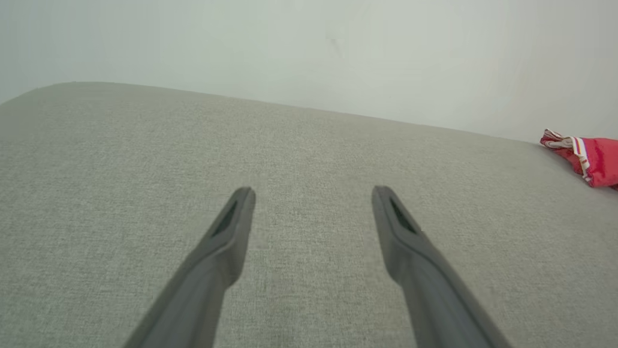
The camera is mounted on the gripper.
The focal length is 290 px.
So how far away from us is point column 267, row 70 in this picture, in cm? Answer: 62.2
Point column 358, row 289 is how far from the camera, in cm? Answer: 20.3
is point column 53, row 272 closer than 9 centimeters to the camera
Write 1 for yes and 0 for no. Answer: 0
